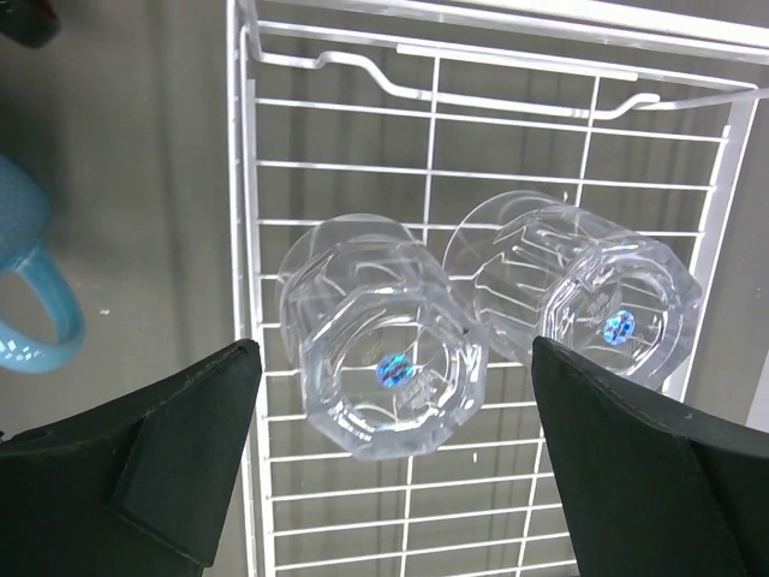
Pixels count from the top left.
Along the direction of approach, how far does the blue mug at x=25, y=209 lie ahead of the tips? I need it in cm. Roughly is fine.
7 cm.
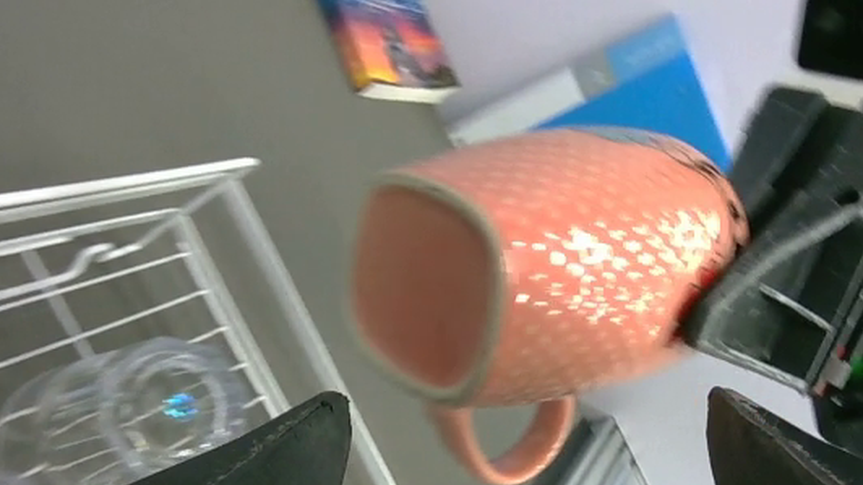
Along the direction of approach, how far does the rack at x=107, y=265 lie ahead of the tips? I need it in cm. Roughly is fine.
20 cm.
